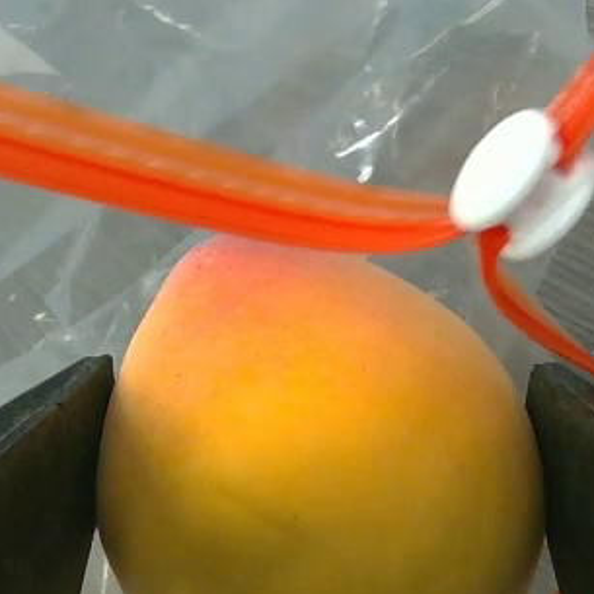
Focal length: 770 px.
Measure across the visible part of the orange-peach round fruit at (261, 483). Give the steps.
True size ~ 7.1 cm
Opposite edges: (101, 460), (544, 526)
Size in the image = sqrt((544 - 101)**2 + (526 - 460)**2) = 448 px
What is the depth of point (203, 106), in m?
0.35
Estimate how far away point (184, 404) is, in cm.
11.0
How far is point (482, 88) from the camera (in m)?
0.27
